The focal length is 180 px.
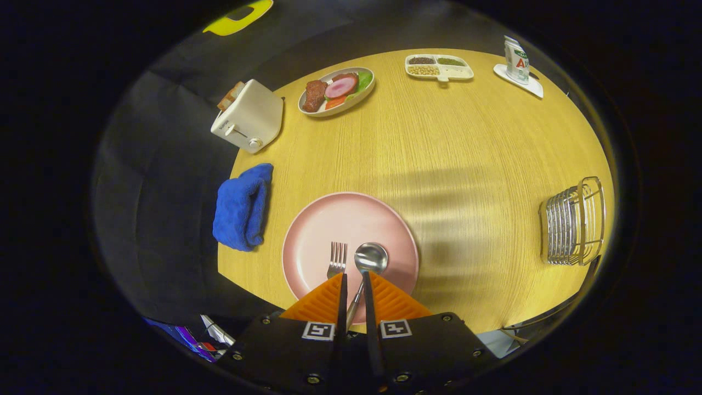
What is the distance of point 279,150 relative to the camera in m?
0.374

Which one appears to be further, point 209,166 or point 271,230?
point 209,166

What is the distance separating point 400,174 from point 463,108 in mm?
191

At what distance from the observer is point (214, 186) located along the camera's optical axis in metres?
0.679

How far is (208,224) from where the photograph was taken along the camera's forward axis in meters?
0.633

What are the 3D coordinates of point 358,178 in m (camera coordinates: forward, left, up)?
(0.269, -0.005, 0.045)

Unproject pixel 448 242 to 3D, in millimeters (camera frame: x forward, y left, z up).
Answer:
(194, -114, -52)

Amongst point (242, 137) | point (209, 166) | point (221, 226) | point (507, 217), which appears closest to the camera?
point (507, 217)

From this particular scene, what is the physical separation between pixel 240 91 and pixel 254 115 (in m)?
0.111

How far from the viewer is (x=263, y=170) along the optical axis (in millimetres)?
344

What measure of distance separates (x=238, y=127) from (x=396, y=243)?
16.20 inches

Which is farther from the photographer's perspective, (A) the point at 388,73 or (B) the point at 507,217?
(A) the point at 388,73

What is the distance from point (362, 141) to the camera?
0.286 metres

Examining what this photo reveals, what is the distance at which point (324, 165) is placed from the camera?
303 mm

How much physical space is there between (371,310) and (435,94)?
0.384m

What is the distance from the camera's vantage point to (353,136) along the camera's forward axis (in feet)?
0.973

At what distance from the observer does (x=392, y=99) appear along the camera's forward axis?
0.290 metres

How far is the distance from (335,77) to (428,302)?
58.4cm

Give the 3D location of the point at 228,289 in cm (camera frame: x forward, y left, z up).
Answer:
(56.7, 57.2, -44.0)

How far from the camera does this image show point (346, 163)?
28.5 centimetres

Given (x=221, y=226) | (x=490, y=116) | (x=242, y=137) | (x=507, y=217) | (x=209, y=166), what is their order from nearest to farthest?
(x=507, y=217)
(x=490, y=116)
(x=221, y=226)
(x=242, y=137)
(x=209, y=166)

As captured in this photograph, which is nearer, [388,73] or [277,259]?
[277,259]

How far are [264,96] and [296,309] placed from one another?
53.7 cm
